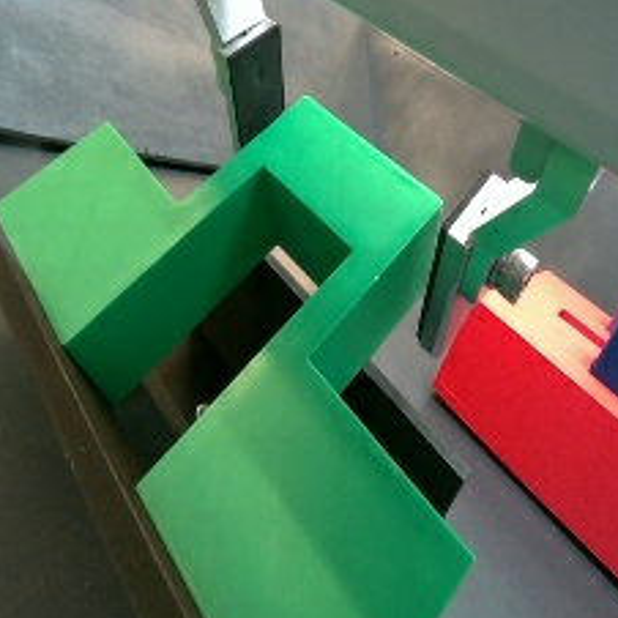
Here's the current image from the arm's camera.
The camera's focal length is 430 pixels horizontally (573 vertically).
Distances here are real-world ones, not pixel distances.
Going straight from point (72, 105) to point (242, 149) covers 18 cm.
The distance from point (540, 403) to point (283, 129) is 17 cm.
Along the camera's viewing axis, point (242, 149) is 15 cm out.
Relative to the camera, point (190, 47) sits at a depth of 35 cm.
